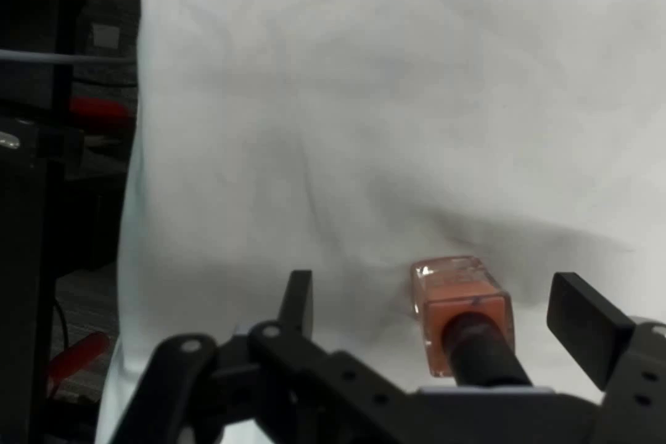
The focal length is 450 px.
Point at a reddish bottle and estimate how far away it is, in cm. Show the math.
Location: (456, 288)
Edge pixels: (420, 322), (509, 299)
Span in pixels = √((509 − 420)² + (322 − 299)²) = 92 px
Actual span ≈ 3.1 cm
Depth = focal length × actual span ÷ span in pixels = 450 × 3.1 ÷ 92 = 15.2 cm
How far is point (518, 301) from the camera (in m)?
0.18
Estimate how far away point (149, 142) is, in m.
0.18
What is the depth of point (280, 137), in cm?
17.2
